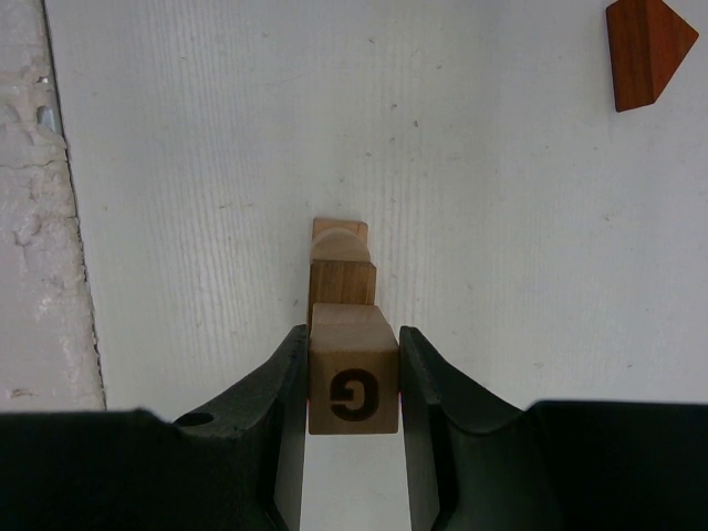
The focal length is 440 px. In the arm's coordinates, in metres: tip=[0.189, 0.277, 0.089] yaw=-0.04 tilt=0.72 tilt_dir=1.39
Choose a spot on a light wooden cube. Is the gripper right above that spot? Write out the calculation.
Light wooden cube: at (352, 340)
Going straight down, the gripper lands at: (358, 324)
Error right in the image ≈ -0.003 m
Error up in the image ≈ -0.004 m
Image right, in the arm's axes = (cos(yaw), sin(yaw)) = (cos(-0.04), sin(-0.04)) = (0.999, -0.040)
Image up, in the arm's axes = (-sin(yaw), cos(yaw)) = (0.040, 0.999)
Move = error right · image right + error up · image up = -0.003 · (0.999, -0.040) + (-0.004) · (0.040, 0.999) = (-0.003, -0.004) m
New position = tip + move = (0.189, 0.277) + (-0.003, -0.004) = (0.186, 0.273) m
Distance to move = √((-0.003)² + (-0.004)²) = 0.005 m
Lined up (within 0.02 m)? 0.005 < 0.02, so yes
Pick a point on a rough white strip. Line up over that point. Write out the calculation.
Rough white strip: at (50, 371)
Going straight down, the gripper lands at: (358, 324)
Error right in the image ≈ -0.160 m
Error up in the image ≈ -0.051 m
Image right, in the arm's axes = (cos(yaw), sin(yaw)) = (cos(-0.04), sin(-0.04)) = (0.999, -0.040)
Image up, in the arm's axes = (-sin(yaw), cos(yaw)) = (0.040, 0.999)
Move = error right · image right + error up · image up = -0.160 · (0.999, -0.040) + (-0.051) · (0.040, 0.999) = (-0.162, -0.045) m
New position = tip + move = (0.189, 0.277) + (-0.162, -0.045) = (0.027, 0.232) m
Distance to move = √((-0.162)² + (-0.045)²) = 0.168 m
Already lined up (within 0.02 m)? 0.168 ≥ 0.02, so no
